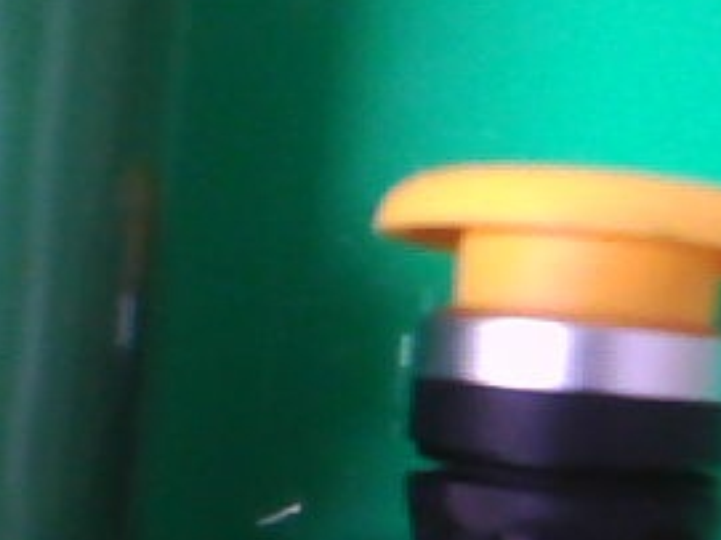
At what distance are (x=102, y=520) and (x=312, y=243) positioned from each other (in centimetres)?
6.5

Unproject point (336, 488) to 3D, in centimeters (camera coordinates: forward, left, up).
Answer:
(16.0, 0.3, -2.7)

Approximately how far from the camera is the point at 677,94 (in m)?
0.167

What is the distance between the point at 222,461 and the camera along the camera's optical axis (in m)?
0.160

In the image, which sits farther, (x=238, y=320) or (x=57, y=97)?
(x=238, y=320)

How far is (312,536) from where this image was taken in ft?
0.523

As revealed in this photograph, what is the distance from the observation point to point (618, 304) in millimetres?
106

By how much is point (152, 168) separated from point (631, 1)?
83 millimetres

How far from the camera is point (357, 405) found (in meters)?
0.161

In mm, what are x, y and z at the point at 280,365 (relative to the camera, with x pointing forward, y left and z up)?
(162, 10, -12)

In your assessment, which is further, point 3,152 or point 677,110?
point 677,110

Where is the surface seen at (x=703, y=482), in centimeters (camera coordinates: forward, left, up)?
(10.9, -2.9, -1.8)

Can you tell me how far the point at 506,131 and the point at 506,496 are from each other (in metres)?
0.072

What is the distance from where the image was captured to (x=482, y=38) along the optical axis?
0.167 meters

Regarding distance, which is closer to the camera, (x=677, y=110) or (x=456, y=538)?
(x=456, y=538)

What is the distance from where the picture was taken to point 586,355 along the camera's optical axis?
10.3cm

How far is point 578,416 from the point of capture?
0.103 metres

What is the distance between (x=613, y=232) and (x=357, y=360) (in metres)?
0.062

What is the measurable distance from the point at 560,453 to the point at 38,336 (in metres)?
0.040

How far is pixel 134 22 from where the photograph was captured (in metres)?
0.105

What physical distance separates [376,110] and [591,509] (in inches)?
3.00
